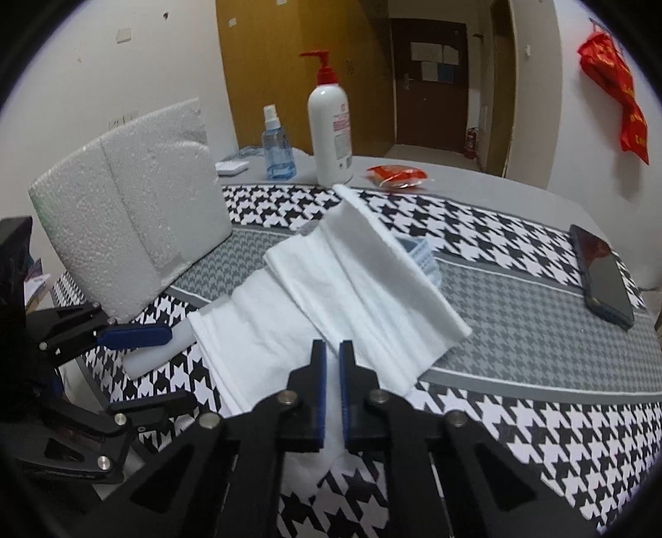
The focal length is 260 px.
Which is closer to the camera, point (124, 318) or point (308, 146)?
point (124, 318)

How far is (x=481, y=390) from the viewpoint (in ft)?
0.398

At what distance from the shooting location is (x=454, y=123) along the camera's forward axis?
272.5 centimetres

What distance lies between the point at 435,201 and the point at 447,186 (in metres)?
0.064

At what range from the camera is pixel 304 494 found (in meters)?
0.092

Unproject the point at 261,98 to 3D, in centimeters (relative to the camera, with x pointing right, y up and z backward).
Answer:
(-41.9, 109.9, -118.8)

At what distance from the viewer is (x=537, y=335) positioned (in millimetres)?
138

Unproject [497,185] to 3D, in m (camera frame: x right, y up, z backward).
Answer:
(0.273, 0.158, -0.328)

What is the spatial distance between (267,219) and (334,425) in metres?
0.242

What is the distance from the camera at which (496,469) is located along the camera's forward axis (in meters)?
0.044

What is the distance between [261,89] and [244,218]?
4.557 ft

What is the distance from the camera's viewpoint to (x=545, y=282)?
6.82 inches

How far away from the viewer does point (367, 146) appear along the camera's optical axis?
2.171 metres

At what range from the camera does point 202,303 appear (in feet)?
0.644

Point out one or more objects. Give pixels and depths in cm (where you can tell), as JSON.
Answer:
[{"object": "black phone", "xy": [602, 275]}, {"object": "white cloth", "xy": [331, 290], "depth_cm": 14.5}, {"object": "blue spray bottle", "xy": [277, 145], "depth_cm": 35.2}, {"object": "white pump bottle", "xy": [330, 124], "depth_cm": 27.5}, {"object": "red packet", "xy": [397, 176], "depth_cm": 29.9}, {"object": "small light-blue basket", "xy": [426, 259], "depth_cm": 15.7}]

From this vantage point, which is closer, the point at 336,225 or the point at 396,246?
the point at 396,246

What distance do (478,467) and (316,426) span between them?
0.051 metres

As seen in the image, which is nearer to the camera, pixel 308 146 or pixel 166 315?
pixel 166 315
